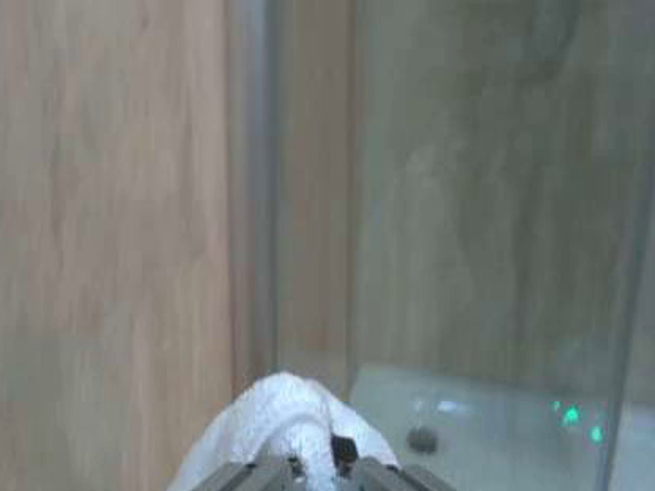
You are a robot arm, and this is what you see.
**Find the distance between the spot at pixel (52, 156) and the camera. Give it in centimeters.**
about 29cm

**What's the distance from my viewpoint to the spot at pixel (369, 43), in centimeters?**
about 51cm

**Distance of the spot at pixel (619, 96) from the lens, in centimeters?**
about 47cm

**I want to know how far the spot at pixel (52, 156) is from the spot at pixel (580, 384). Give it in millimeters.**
about 480mm

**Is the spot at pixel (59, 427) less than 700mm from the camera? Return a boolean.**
true

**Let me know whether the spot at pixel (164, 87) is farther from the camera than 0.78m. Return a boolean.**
false

